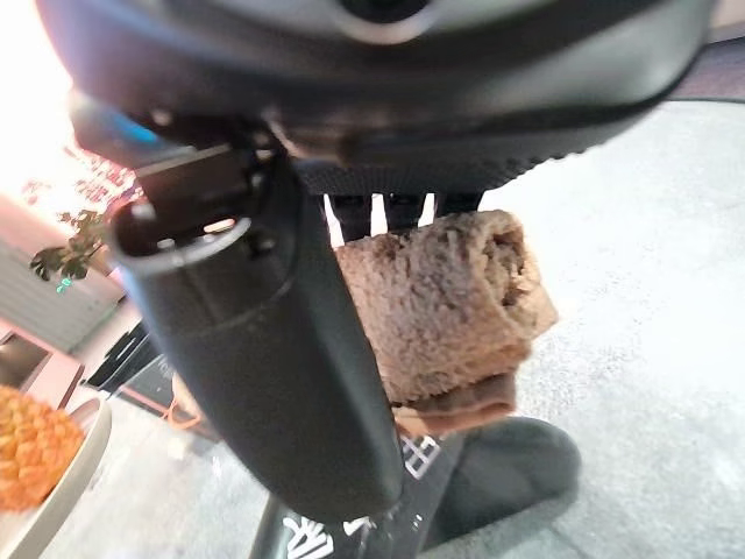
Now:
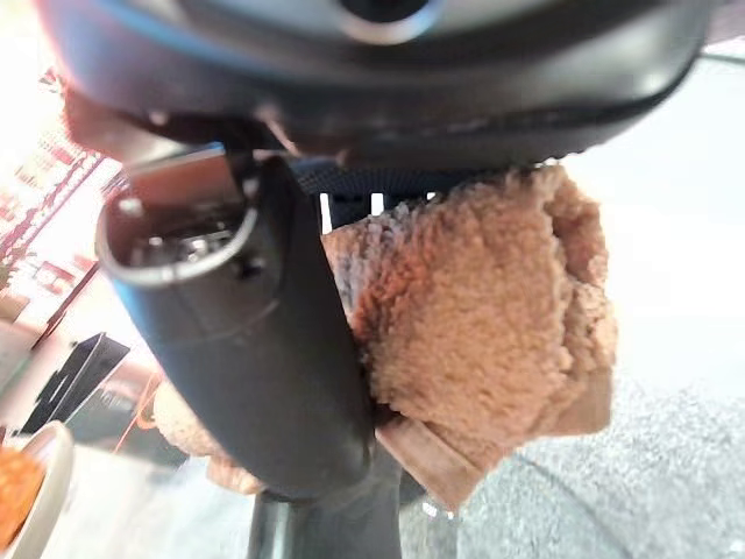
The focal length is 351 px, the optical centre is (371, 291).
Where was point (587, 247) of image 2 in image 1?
moved
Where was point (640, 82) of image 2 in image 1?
on the gripper
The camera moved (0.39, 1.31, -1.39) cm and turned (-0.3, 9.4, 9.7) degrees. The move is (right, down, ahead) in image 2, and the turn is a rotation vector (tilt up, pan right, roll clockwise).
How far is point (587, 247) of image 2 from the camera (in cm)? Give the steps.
In image 1: it moved, so can't triangulate
Depth by eye ≈ 6.7 cm
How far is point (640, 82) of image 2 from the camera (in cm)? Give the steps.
In image 1: it moves with the camera, so can't triangulate
Depth by eye ≈ 4.6 cm
